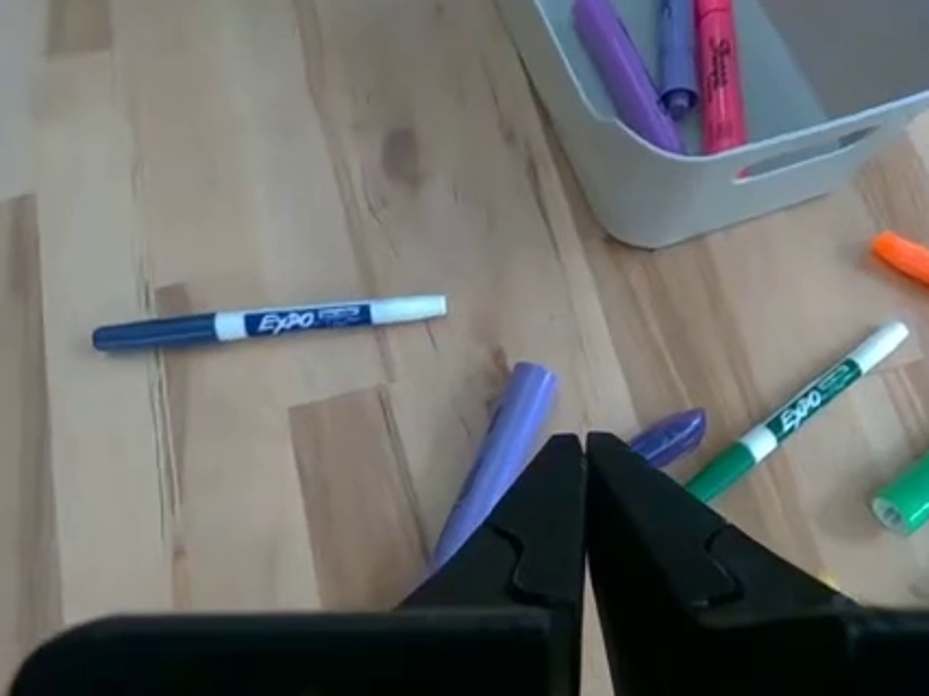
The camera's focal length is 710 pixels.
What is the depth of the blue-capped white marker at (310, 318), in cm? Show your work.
Real span ~ 14.0 cm
Edges: (92, 340), (447, 305)
Span in pixels = sqrt((447 - 92)**2 + (340 - 305)**2) = 357 px
Distance from the camera = focal length * real span / span in pixels = 710 * 14.0 / 357 = 27.8 cm
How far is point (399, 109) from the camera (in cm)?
32.6
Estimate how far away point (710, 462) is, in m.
0.273
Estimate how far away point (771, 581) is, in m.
0.062
